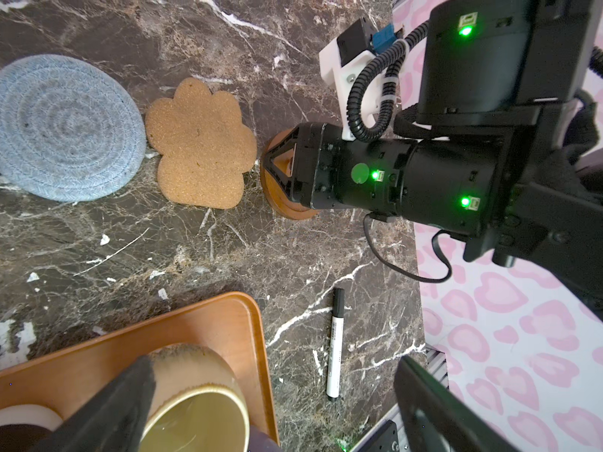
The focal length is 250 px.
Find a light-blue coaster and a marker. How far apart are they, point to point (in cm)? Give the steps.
Light-blue coaster: at (61, 121), depth ~ 20.0 cm
Marker: at (337, 309), depth ~ 36.0 cm
Gap across the image ~ 32.1 cm
Depth gap = 36.0 - 20.0 = 16.0 cm
Total distance = sqrt(gap across the image**2 + depth gap**2) = sqrt(32.1**2 + 16.0**2) = 35.9 cm
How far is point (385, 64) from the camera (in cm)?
18.4
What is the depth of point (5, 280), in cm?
18.4
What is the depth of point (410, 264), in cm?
49.7
